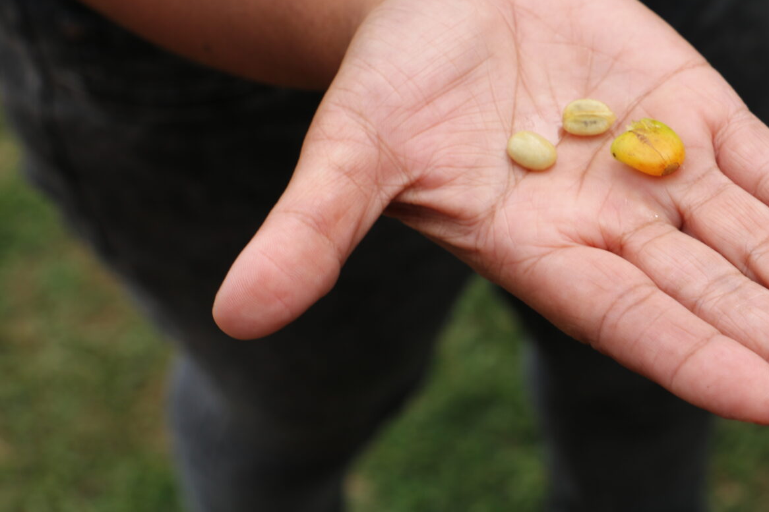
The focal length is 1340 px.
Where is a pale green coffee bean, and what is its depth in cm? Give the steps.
Pixel: (588, 117)
Endpoints: (563, 117), (615, 116)
Apparent size = √((615 - 563)² + (117 - 116)²) = 52 px
Real size ≈ 1.2 cm
Depth = focal length × real size / apparent size = 1340 × 1.2 / 52 = 30.9 cm
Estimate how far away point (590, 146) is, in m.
0.304
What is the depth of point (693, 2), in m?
0.344
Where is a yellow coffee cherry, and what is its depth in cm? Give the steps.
Pixel: (649, 148)
Endpoints: (613, 140), (684, 155)
Apparent size = √((684 - 613)² + (155 - 140)²) = 73 px
Real size ≈ 1.6 cm
Depth = focal length × real size / apparent size = 1340 × 1.6 / 73 = 29.4 cm
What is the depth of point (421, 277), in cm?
34.4
